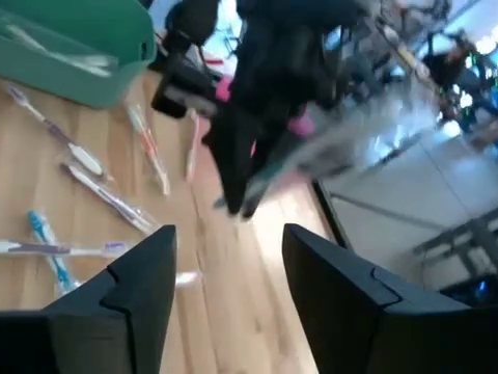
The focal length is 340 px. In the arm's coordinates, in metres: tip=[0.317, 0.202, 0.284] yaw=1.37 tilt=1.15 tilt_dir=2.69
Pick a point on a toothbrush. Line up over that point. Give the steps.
Toothbrush: pixel (81, 155)
Spot straight below the gripper: below the image
Error right in the image ≈ -0.050 m
Error up in the image ≈ 0.280 m
Image right, in the arm's axes = (cos(yaw), sin(yaw)) = (cos(1.37), sin(1.37)) = (0.199, 0.980)
Image up, in the arm's axes = (-sin(yaw), cos(yaw)) = (-0.980, 0.199)
Move = error right * image right + error up * image up = -0.050 * (0.199, 0.980) + 0.280 * (-0.980, 0.199) = (-0.284, 0.007) m
New position = tip + move = (0.317, 0.202) + (-0.284, 0.007) = (0.033, 0.209) m
Distance to move = sqrt((-0.284)^2 + 0.007^2) = 0.284 m
Lined up before the move (within 0.02 m)? 0.284 >= 0.02, so no
